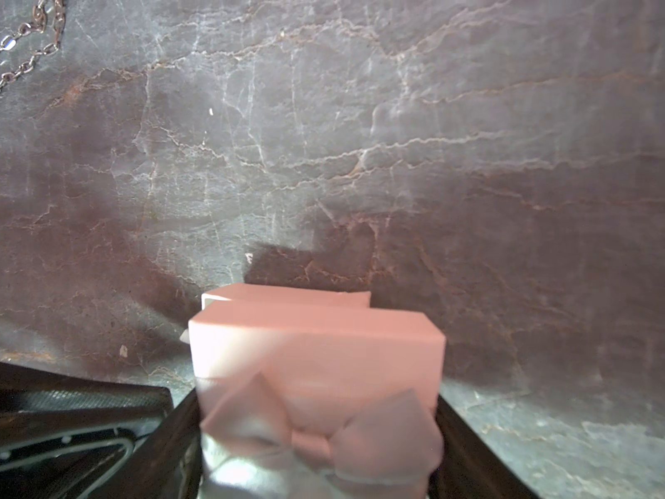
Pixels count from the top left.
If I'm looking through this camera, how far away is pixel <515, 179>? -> 5.0 inches
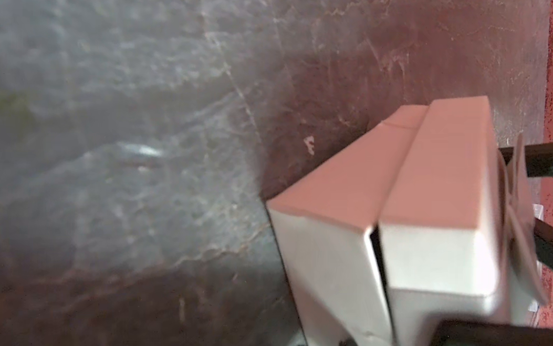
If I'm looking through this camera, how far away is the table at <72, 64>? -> 2.4 inches
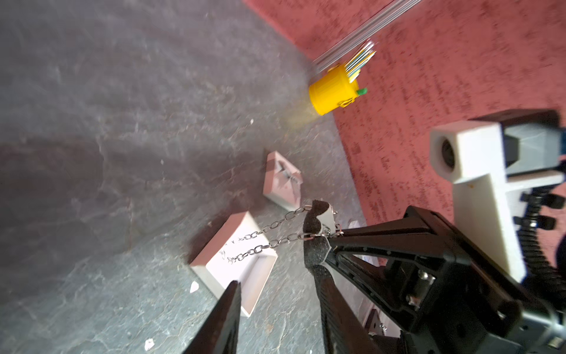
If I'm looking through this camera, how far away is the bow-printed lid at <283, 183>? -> 12.8 inches
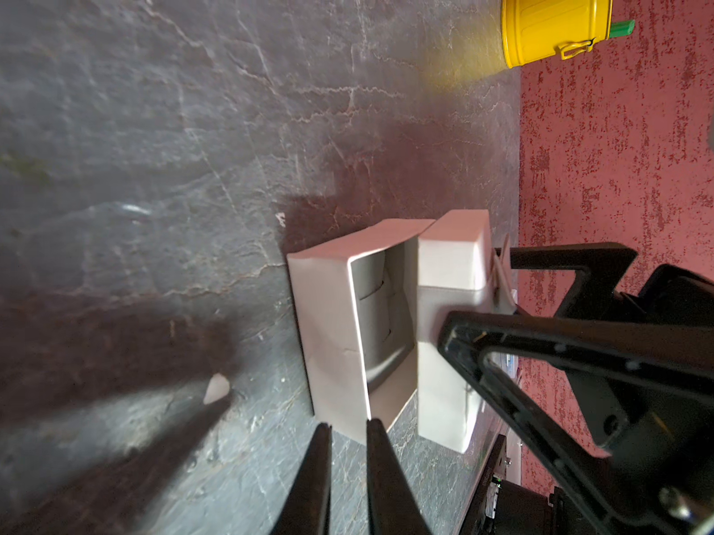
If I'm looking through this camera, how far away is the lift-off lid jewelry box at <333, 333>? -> 4.4 inches
